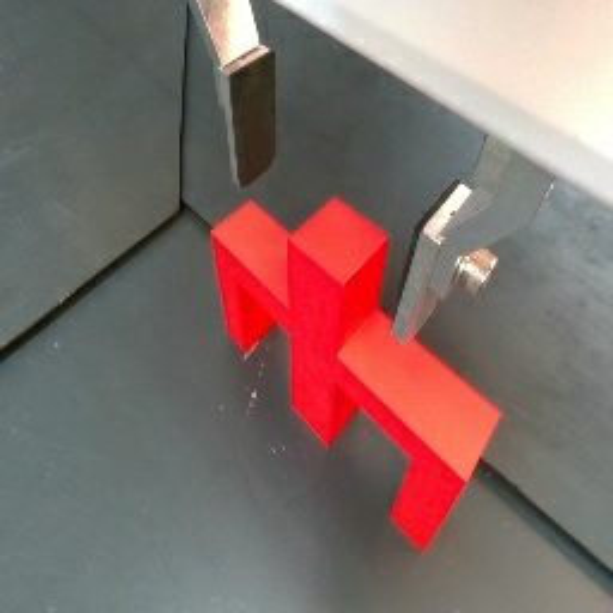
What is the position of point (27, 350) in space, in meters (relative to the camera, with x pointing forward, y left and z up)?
(0.250, 0.183, -0.021)

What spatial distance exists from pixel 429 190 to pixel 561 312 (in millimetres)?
85

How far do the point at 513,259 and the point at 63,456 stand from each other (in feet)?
0.868

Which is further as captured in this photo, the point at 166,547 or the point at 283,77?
the point at 283,77

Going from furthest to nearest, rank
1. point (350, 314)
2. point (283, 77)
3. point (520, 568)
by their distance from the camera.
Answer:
point (283, 77) → point (520, 568) → point (350, 314)

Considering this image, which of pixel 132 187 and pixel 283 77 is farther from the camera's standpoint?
pixel 132 187

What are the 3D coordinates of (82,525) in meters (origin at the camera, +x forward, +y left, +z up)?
(0.194, 0.113, -0.085)

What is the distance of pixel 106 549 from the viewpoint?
0.188m

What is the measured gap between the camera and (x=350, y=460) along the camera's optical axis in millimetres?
212

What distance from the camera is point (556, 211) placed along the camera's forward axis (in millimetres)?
192

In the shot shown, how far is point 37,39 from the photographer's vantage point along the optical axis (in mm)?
260

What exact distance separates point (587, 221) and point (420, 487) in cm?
13.1

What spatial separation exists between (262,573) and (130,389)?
4.68 inches

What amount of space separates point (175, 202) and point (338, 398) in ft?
0.664

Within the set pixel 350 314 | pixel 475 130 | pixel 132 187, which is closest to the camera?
pixel 350 314

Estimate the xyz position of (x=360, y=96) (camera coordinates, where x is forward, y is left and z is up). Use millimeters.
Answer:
(244, -40, 104)

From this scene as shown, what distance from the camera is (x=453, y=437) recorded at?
0.146 meters

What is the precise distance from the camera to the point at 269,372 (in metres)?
0.243

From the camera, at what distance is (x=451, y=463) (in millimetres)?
141

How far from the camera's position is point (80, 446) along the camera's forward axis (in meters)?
0.216

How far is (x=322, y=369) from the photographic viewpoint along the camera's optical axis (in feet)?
0.600

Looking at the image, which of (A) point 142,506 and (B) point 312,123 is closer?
(A) point 142,506

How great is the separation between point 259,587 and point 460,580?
0.322ft
